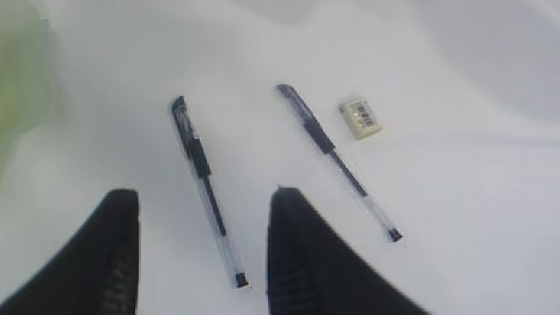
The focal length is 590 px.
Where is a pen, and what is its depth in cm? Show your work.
Pixel: (192, 144)
Edge pixels: (176, 99), (242, 287)
Size in the image = sqrt((242 - 176)^2 + (287 - 99)^2) = 199 px
Real size: about 14.8 cm
Depth = focal length * real size / size in the image = 590 * 14.8 / 199 = 43.9 cm
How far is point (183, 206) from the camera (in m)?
0.439
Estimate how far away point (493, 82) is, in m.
0.540
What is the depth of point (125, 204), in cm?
11.0
